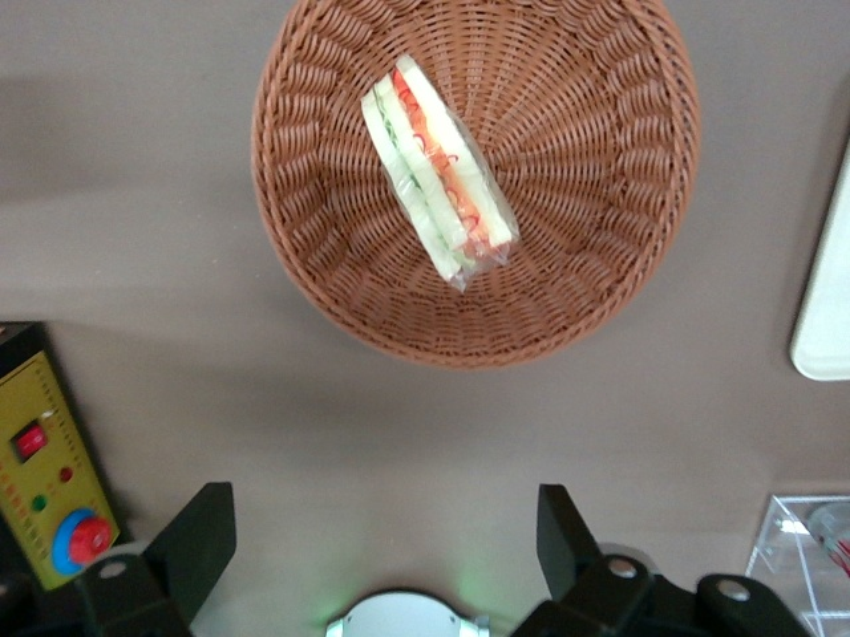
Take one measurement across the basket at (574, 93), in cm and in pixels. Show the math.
True size ≈ 28.9 cm
Opposite edges: (255, 184), (692, 184)
Apparent size = 692 - 255 = 437 px
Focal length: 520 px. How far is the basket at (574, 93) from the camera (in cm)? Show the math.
Distance = focal length * true size / apparent size = 520 * 28.9 / 437 = 34.4 cm
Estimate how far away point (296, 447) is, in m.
0.514
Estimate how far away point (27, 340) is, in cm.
44.0
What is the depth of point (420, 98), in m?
0.313
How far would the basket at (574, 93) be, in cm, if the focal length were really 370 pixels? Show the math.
Distance = focal length * true size / apparent size = 370 * 28.9 / 437 = 24.5 cm
